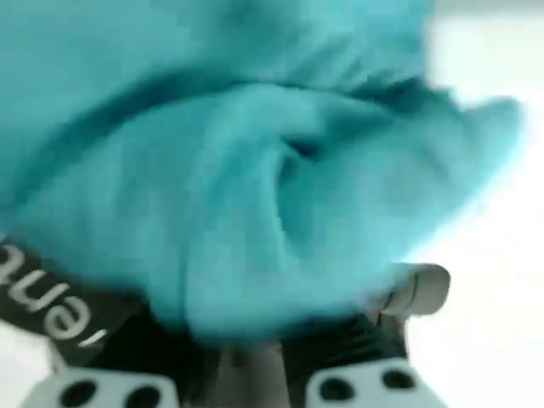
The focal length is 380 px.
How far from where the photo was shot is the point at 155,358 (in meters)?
0.083

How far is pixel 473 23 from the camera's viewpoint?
0.113 m

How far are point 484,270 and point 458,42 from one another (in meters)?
0.099

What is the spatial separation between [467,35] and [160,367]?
12.3 cm

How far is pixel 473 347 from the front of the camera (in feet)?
0.628

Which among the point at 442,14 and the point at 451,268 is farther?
the point at 451,268

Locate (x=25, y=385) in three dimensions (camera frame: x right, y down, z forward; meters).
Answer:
(-0.130, 0.096, 0.202)

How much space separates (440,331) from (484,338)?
0.024 meters

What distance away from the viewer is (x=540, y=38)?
11.6 centimetres

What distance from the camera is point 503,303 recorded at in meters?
0.177

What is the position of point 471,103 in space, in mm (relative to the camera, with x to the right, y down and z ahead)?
(66, -33, 127)

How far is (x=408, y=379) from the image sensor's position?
7.5 cm

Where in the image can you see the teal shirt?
(255, 170)

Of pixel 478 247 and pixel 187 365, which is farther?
pixel 478 247

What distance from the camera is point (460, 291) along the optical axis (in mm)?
172

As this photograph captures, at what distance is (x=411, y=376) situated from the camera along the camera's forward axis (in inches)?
2.95

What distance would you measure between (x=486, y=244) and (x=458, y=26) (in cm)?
8.9

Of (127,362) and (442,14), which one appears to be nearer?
(127,362)
